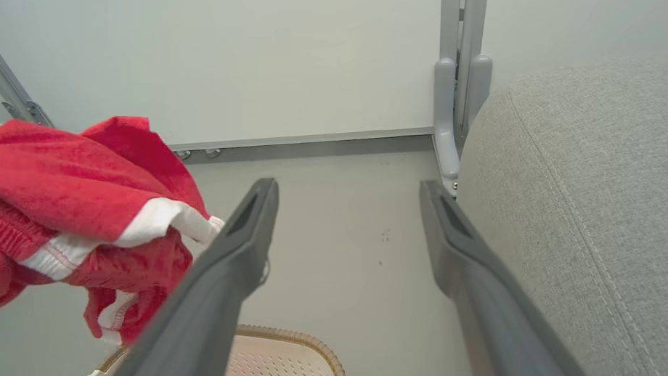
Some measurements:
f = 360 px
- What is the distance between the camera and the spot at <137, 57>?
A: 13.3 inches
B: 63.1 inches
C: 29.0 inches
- C
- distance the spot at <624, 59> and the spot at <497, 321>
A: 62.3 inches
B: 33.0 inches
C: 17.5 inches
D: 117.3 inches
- C
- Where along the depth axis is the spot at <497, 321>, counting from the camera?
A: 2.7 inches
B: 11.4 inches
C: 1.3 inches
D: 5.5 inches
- A
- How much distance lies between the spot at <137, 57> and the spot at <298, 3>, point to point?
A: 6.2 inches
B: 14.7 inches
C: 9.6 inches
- B
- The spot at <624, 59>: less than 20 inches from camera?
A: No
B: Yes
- B
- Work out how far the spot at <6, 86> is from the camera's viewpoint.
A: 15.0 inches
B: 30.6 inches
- B
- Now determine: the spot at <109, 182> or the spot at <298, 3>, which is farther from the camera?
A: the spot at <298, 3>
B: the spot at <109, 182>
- A
